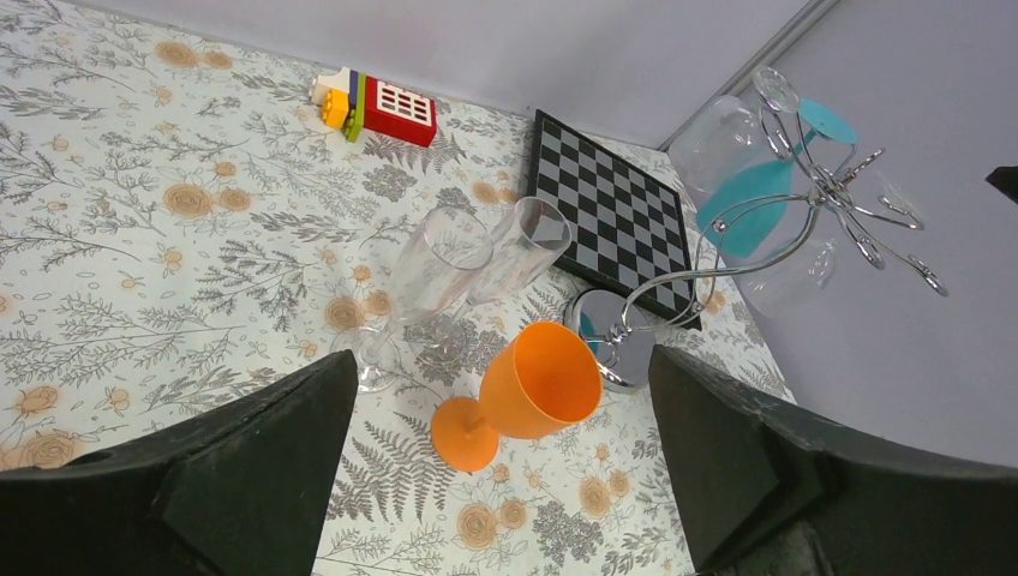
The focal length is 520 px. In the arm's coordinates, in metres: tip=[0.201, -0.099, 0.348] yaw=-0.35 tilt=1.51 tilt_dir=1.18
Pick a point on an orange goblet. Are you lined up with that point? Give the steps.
Orange goblet: at (542, 377)
Spot straight below the gripper: (284, 543)
Gap right in the image ≈ 0.162 m
Gap up in the image ≈ 0.130 m
Image right, in the arm's axes = (cos(yaw), sin(yaw)) = (cos(-0.35), sin(-0.35)) = (0.939, -0.343)
Image up, in the arm's axes = (-sin(yaw), cos(yaw)) = (0.343, 0.939)
Move = gap right * image right + gap up * image up = 0.162 * (0.939, -0.343) + 0.130 * (0.343, 0.939) = (0.197, 0.067) m
New position = tip + move = (0.201, -0.099) + (0.197, 0.067) = (0.398, -0.032) m
Distance to move = sqrt(0.197^2 + 0.067^2) = 0.208 m
Lined up (within 0.02 m)? 0.208 >= 0.02, so no
